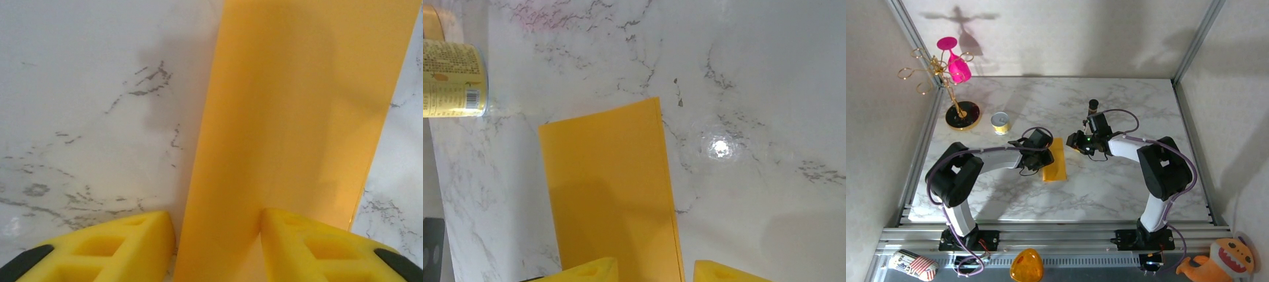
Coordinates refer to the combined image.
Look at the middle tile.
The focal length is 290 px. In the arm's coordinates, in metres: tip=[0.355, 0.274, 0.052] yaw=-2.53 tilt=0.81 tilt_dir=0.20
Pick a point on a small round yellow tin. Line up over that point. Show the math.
Small round yellow tin: at (450, 79)
Going straight down, the gripper lands at: (721, 239)
Gap right in the image ≈ -0.262 m
Gap up in the image ≈ 0.087 m
Image right, in the arm's axes = (cos(yaw), sin(yaw)) = (cos(-2.53), sin(-2.53)) = (-0.819, -0.574)
Image up, in the arm's axes = (-sin(yaw), cos(yaw)) = (0.574, -0.819)
Move = gap right × image right + gap up × image up = -0.262 × (-0.819, -0.574) + 0.087 × (0.574, -0.819) = (0.265, 0.079) m
Target = tip + move = (0.355, 0.274) + (0.265, 0.079) = (0.620, 0.353) m
Distance to move = √(0.265² + 0.079²) = 0.277 m
Lined up already (within 0.02 m)? 0.277 ≥ 0.02, so no
